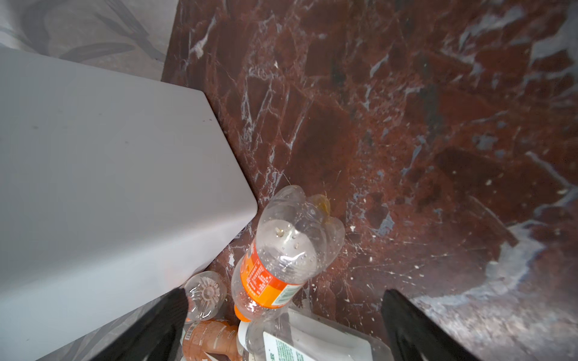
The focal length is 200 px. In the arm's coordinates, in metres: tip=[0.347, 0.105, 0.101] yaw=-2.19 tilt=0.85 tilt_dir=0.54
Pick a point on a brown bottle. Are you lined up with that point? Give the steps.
Brown bottle: pixel (209, 336)
Going straight down, the gripper lands at: (364, 237)
Gap right in the image ≈ -0.183 m
Gap up in the image ≈ -0.179 m
Image right, in the arm's axes = (cos(yaw), sin(yaw)) = (cos(-2.19), sin(-2.19)) = (-0.580, -0.814)
Image up, in the arm's axes = (-sin(yaw), cos(yaw)) = (0.814, -0.580)
Move = gap right · image right + gap up · image up = -0.183 · (-0.580, -0.814) + (-0.179) · (0.814, -0.580) = (-0.040, 0.253) m
Goal = tip + move = (0.347, 0.105) + (-0.040, 0.253) = (0.307, 0.358) m
Distance to move = √((-0.040)² + 0.253²) = 0.256 m
Lined up (within 0.02 m)? 0.256 ≥ 0.02, so no
